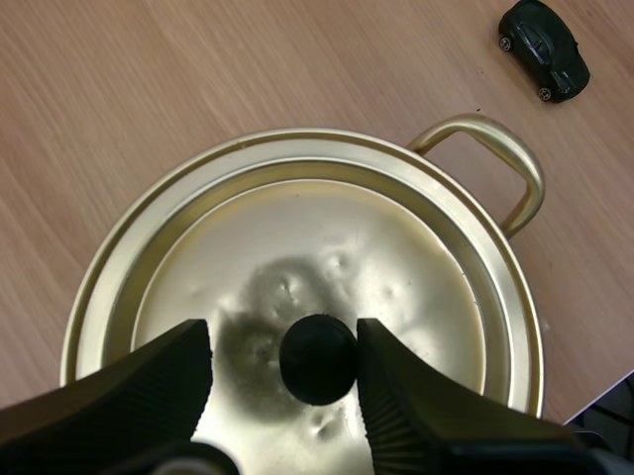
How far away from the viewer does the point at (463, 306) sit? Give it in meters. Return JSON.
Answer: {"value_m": 0.154}
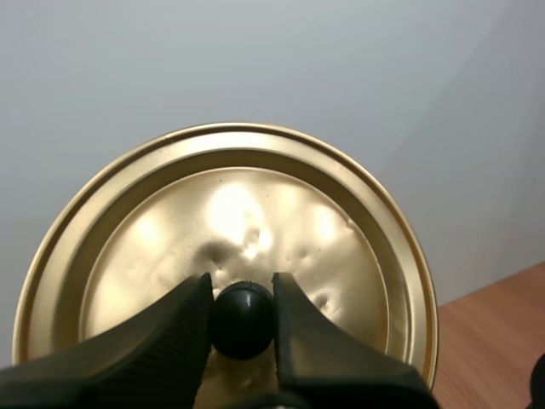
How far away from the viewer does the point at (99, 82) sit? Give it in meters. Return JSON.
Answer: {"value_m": 0.368}
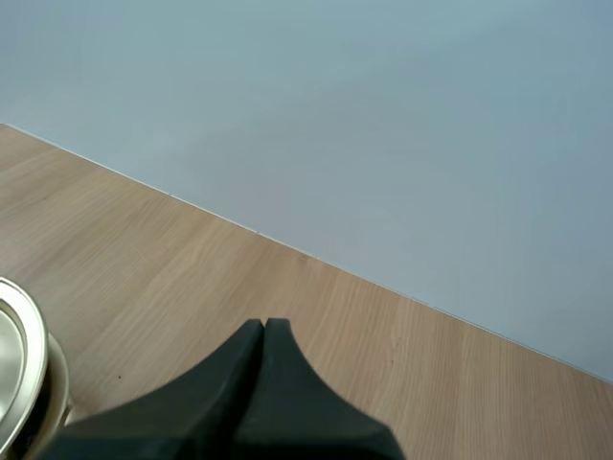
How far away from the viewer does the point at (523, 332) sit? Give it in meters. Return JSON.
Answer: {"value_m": 0.434}
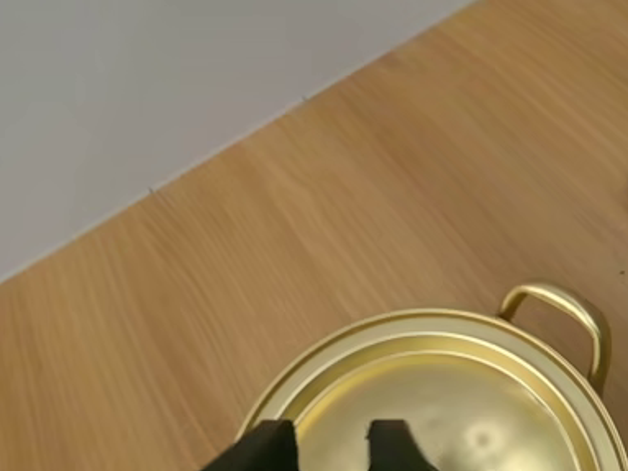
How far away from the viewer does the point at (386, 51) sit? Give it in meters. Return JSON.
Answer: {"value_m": 0.515}
